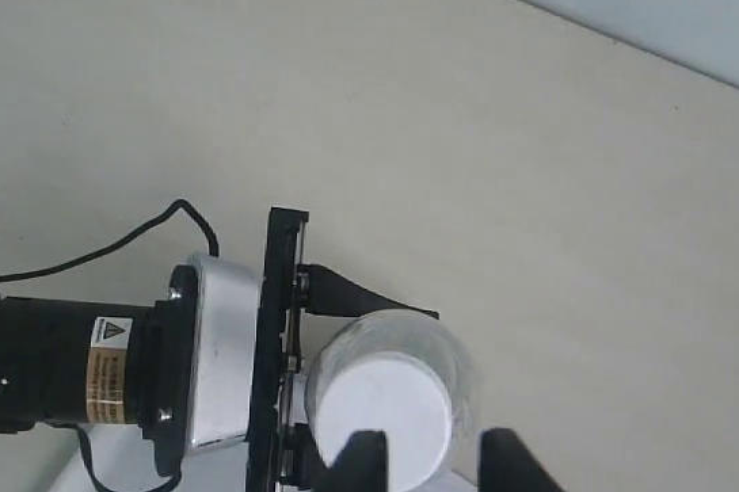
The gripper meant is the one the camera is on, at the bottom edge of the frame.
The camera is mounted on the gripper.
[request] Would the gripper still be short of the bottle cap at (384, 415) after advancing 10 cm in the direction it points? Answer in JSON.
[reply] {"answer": false}
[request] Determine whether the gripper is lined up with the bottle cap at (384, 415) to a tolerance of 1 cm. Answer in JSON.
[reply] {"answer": false}
